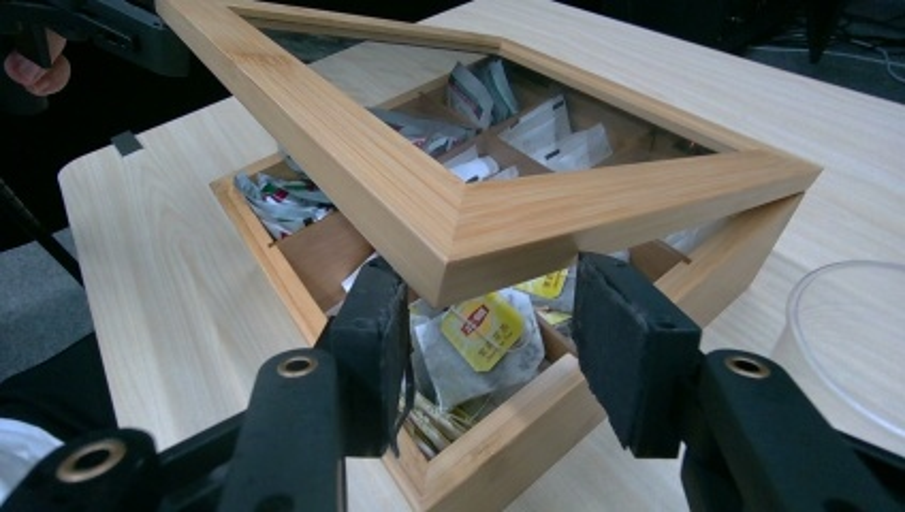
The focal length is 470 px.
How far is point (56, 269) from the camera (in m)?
1.302
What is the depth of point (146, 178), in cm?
42.5
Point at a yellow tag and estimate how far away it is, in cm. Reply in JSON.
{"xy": [481, 325], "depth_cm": 18.8}
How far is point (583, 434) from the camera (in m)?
0.221
